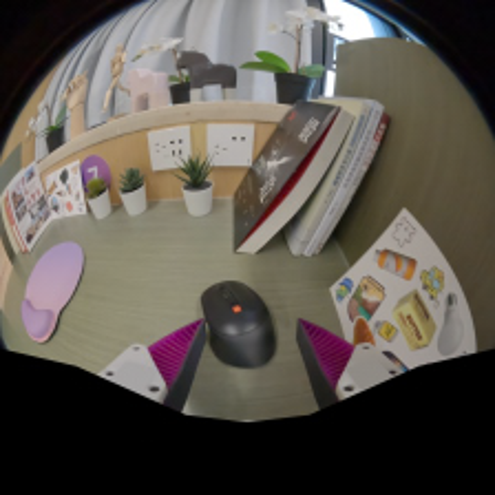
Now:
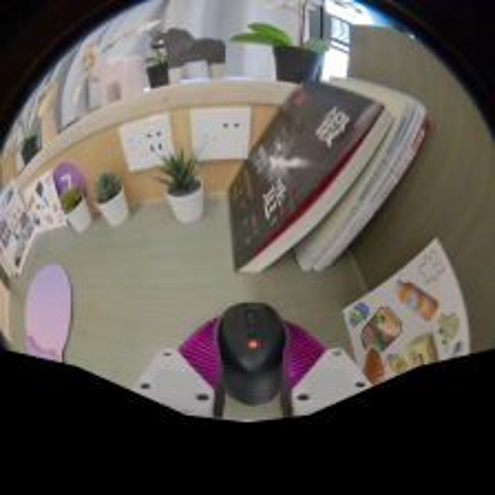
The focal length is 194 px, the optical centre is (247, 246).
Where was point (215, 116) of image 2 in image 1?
[226, 130]
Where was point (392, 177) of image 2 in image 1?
[360, 165]
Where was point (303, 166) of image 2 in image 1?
[288, 161]
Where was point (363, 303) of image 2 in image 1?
[347, 278]
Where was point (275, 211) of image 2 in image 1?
[267, 195]
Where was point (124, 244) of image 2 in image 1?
[141, 229]
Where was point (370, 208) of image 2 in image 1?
[345, 194]
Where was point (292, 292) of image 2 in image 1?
[283, 271]
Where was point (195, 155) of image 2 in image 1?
[208, 160]
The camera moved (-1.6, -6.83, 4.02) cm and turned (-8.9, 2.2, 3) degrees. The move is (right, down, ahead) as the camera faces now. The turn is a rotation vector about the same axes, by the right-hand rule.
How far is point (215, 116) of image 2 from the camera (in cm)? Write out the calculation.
Match in image 1: (226, 130)
Lens distortion: too large to triangulate
Estimated depth ≈ 23.2 cm
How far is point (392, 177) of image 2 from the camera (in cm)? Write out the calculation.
Match in image 1: (360, 165)
Lens distortion: too large to triangulate
Estimated depth ≈ 14.0 cm
